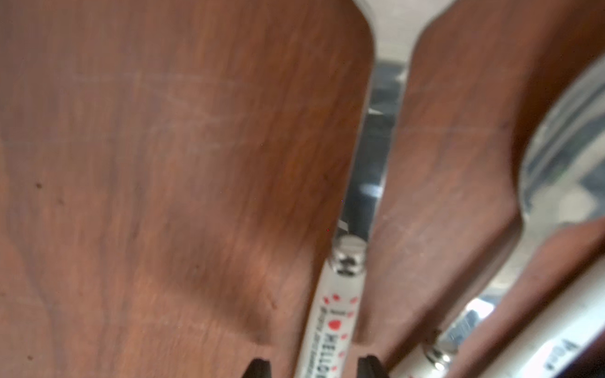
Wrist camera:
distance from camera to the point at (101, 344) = 10 cm
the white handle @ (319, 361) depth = 9 cm
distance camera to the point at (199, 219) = 7 cm
